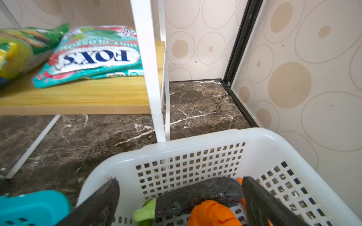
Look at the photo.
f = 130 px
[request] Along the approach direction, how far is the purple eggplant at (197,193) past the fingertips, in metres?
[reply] about 0.055 metres
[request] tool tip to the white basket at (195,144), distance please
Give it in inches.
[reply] about 3.2 inches
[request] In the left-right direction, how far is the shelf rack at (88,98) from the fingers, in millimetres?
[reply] 99 millimetres to the left
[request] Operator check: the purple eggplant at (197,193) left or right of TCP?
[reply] right
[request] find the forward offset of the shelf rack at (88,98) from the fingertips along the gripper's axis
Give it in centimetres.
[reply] about 6.8 centimetres
